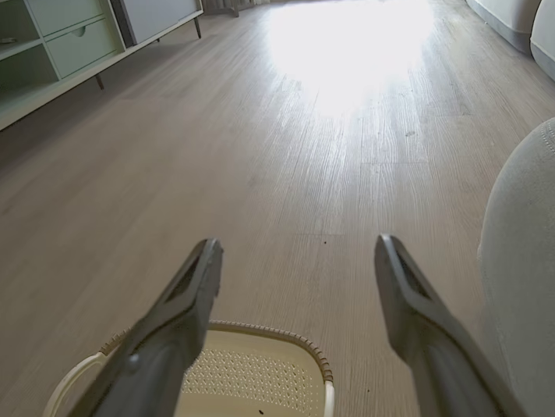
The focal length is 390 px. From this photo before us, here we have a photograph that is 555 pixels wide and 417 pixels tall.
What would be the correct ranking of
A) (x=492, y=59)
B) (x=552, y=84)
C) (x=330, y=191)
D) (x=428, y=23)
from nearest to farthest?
(x=330, y=191)
(x=552, y=84)
(x=492, y=59)
(x=428, y=23)

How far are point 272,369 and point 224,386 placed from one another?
0.08 m

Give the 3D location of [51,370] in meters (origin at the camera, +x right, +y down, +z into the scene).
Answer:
(-0.374, 0.267, 0.658)

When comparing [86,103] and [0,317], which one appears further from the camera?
[86,103]

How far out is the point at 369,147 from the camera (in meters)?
1.08

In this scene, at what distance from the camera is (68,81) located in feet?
4.62

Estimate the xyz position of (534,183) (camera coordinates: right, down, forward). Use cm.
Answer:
(29.2, -2.8, 41.9)

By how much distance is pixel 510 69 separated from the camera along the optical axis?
138.0 centimetres

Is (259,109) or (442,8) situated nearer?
(259,109)

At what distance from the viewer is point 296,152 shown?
3.659ft

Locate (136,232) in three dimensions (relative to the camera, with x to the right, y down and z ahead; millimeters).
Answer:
(-330, 55, 920)

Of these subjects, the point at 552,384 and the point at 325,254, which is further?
the point at 325,254

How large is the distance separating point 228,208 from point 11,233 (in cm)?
55.7

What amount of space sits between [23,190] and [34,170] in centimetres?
12.9

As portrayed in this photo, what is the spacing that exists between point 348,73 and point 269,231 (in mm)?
1017

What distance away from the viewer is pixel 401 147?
1057 mm

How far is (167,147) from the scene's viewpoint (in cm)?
125.2

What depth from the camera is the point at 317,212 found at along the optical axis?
2.902 feet

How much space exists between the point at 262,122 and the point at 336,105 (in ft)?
0.90

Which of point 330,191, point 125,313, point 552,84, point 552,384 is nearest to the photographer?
point 552,384

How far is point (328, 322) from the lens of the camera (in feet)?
2.14

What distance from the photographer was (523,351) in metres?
0.42

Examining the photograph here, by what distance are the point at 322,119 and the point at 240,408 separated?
95.1 centimetres
